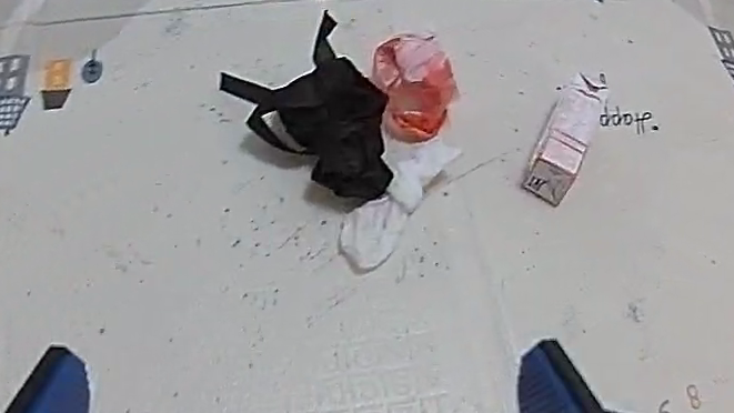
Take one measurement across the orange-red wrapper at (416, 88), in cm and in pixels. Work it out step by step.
True span: about 9.3 cm
Edges: (403, 35), (429, 140)
Span in pixels = sqrt((429 - 403)^2 + (140 - 35)^2) = 108 px
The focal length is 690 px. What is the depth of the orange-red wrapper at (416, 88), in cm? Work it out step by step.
Distance = focal length * true span / span in pixels = 690 * 9.3 / 108 = 59.4 cm
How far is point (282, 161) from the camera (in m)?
0.580
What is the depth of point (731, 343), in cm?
49.6
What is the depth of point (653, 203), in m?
0.572
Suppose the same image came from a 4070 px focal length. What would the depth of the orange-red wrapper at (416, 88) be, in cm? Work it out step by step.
Distance = focal length * true span / span in pixels = 4070 * 9.3 / 108 = 350.5 cm
